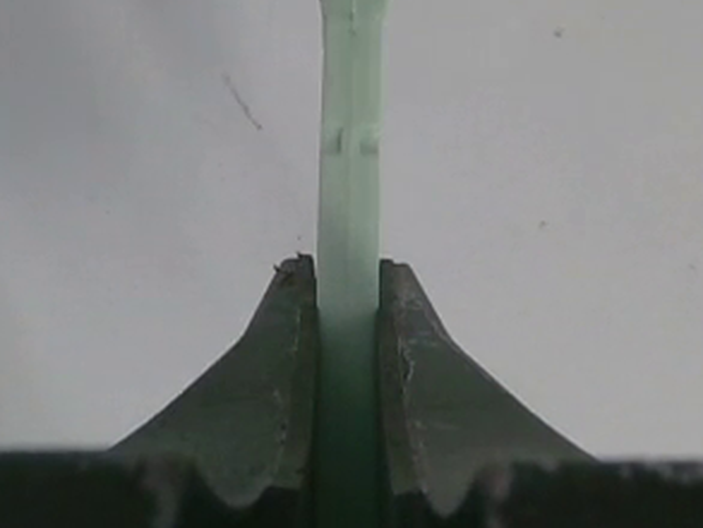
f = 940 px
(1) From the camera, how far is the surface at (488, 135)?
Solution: Depth: 34.4cm.
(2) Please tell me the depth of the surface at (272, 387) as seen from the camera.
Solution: The depth is 9.5cm.
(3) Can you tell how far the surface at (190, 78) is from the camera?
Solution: Maybe 36.0cm.
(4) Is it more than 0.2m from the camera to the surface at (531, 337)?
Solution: yes
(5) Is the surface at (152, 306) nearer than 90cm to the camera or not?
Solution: yes
